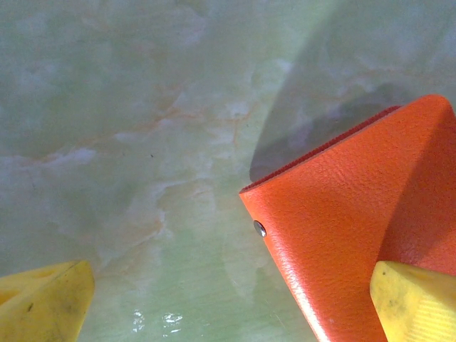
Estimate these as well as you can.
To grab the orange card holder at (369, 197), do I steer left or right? right
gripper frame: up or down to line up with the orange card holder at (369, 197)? up
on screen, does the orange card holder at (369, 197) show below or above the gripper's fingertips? above
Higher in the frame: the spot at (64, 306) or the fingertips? the fingertips
